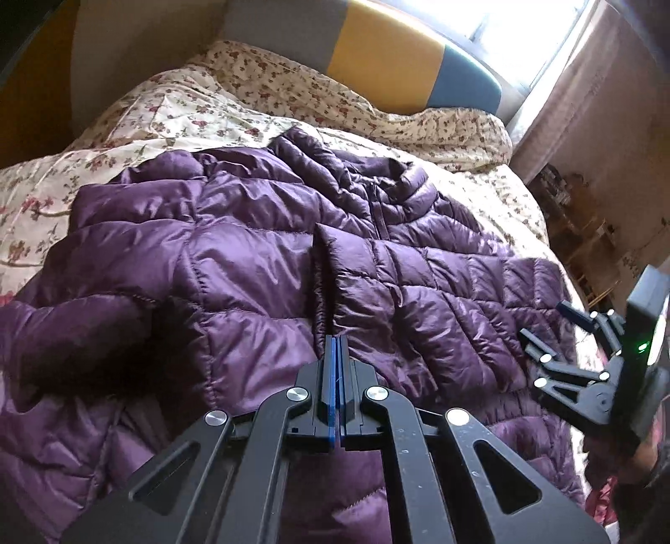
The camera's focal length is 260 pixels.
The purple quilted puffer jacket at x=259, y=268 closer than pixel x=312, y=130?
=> yep
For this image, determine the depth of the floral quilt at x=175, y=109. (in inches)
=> 12.6 inches
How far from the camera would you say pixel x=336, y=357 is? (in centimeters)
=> 10.1 centimeters
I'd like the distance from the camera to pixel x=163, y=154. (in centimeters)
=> 14.3 centimeters
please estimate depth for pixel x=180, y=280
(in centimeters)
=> 9.3 centimeters
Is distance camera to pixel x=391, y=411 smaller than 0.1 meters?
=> yep
